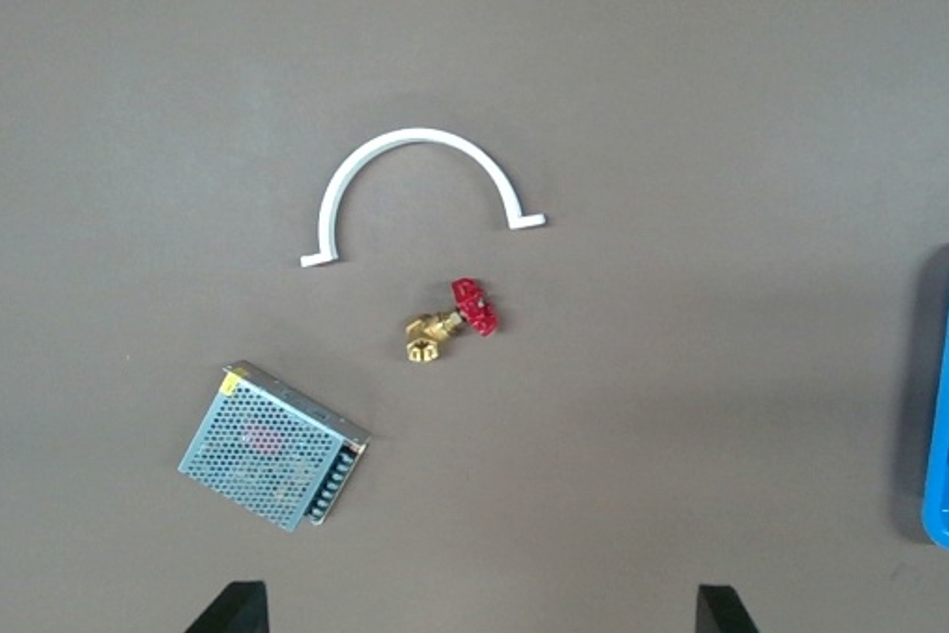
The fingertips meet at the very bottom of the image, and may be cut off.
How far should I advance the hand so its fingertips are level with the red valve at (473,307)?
About 41.3cm.
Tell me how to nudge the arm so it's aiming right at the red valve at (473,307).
3.3cm to the left, 6.1cm up.
